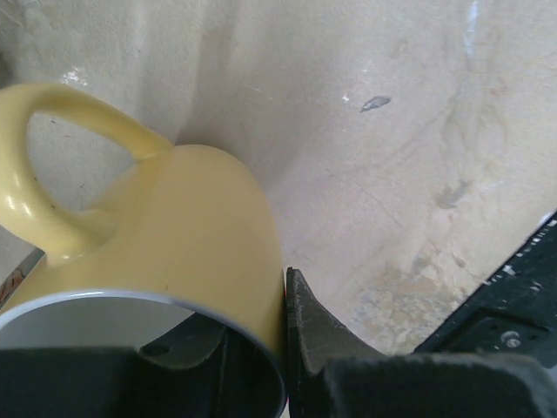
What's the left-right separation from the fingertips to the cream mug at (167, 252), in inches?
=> Around 1.0 inches to the left.
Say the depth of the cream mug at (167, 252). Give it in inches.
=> The camera is 3.9 inches from the cream mug at (167, 252).
